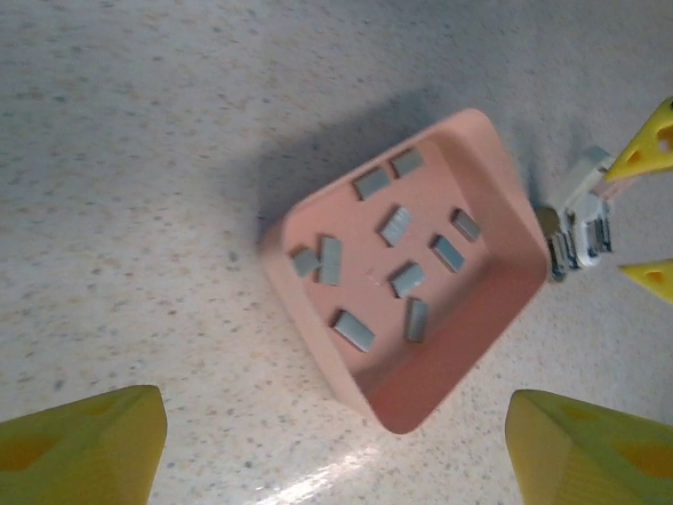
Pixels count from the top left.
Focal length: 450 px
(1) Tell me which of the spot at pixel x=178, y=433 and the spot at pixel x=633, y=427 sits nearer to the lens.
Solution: The spot at pixel x=633, y=427
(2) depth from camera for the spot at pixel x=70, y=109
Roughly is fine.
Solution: 8 inches
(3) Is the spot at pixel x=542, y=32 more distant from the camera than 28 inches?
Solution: No
